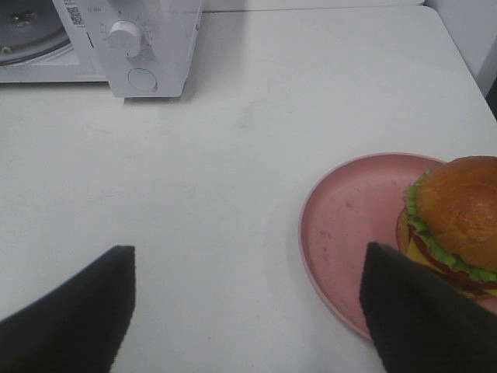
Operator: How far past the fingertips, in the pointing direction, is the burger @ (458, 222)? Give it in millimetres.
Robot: About 132 mm
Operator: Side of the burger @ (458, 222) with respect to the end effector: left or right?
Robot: Right
